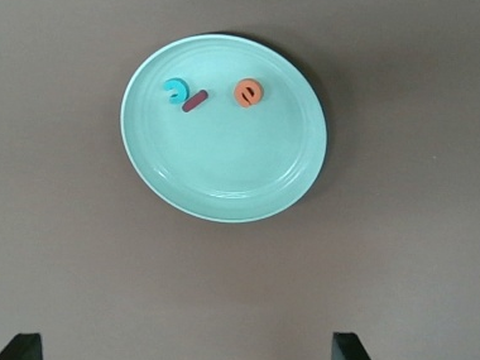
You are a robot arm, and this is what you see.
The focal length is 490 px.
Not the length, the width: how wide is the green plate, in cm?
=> 19.7
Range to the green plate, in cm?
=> 50.7
